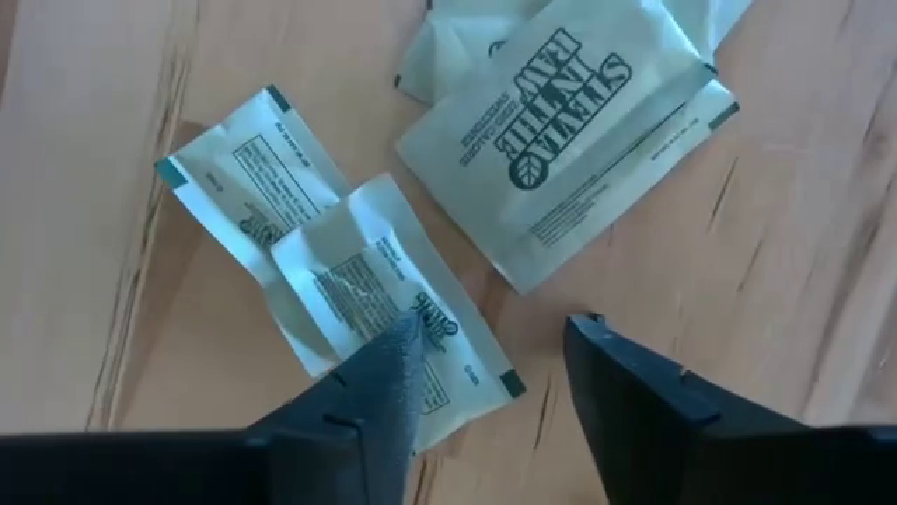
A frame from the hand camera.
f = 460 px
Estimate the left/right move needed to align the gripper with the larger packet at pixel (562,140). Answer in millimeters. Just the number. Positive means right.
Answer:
13
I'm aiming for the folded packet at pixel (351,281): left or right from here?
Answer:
left
